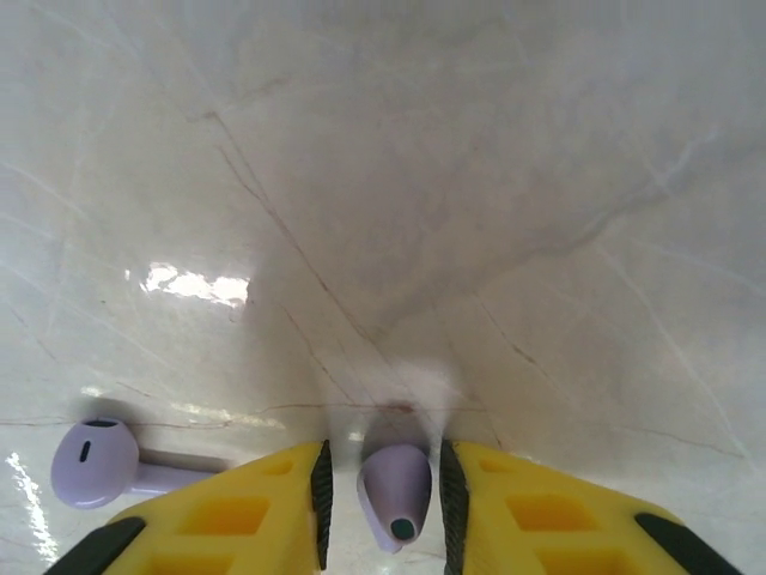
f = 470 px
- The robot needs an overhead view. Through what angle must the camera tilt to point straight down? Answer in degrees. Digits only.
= 30
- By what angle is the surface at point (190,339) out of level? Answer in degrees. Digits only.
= 0
